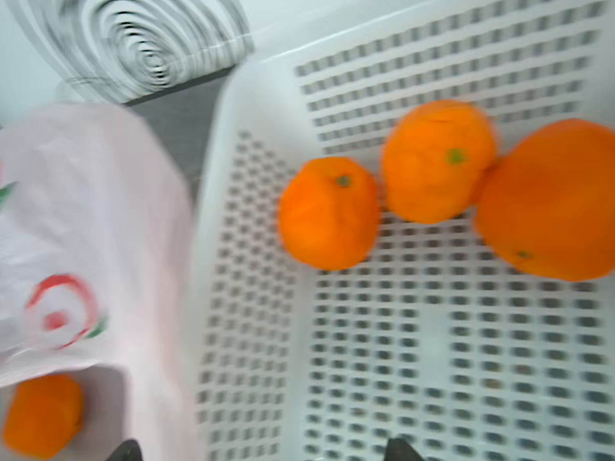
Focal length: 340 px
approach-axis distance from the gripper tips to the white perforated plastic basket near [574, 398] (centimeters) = 7.8
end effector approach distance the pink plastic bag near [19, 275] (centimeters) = 12.2
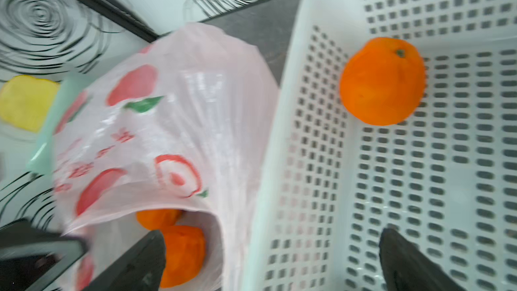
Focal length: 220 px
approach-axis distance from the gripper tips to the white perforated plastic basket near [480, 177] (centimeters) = 8.4
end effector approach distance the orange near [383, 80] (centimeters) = 11.6
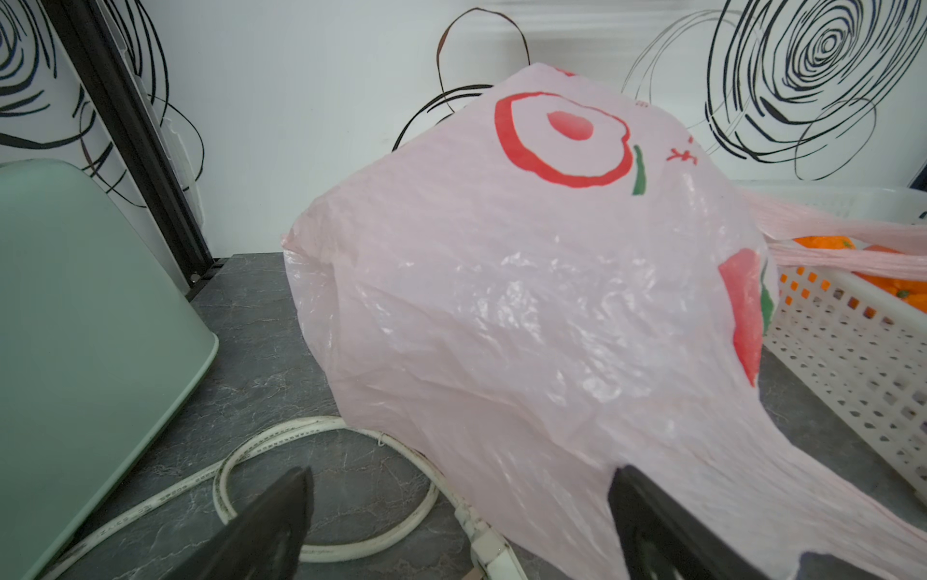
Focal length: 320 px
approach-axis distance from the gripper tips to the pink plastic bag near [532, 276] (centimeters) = 3.5
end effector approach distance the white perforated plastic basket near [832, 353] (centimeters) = 16.0
